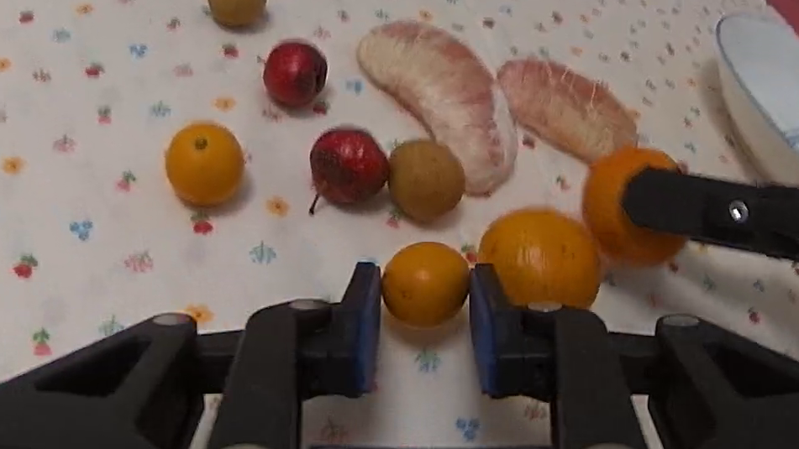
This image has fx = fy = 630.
Input: Please tell me the depth of the brown fruit at (427, 180) as seen from the camera. Give it in mm.
Output: 198 mm.
Input: Give me the range from the camera to the small orange at (427, 284). Give it in mm.
Output: 161 mm.
Input: How wide is the brown fruit at (427, 180), for grasping purposes? Give it in mm.
Output: 25 mm.
